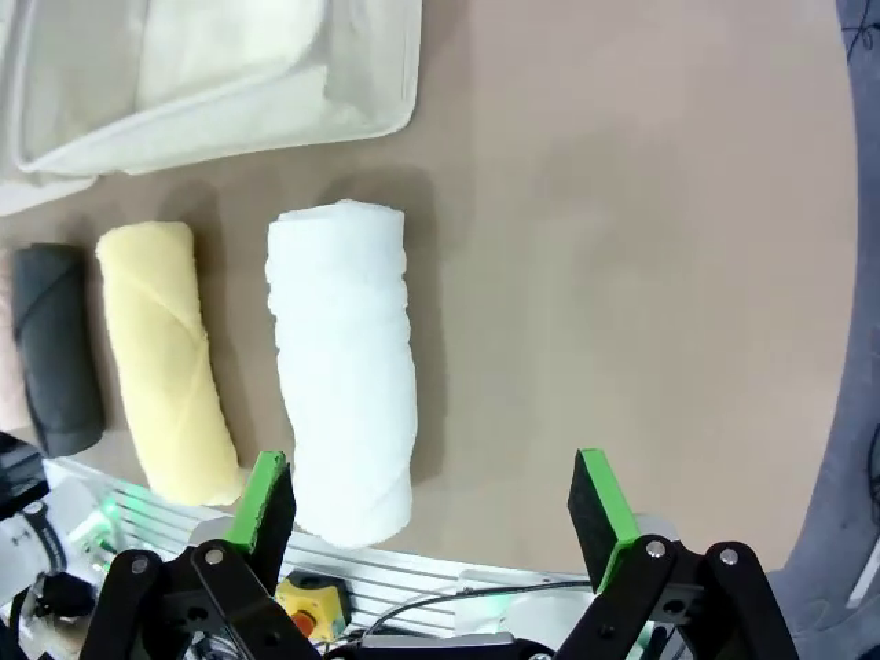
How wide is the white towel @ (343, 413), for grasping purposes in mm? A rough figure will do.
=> 82
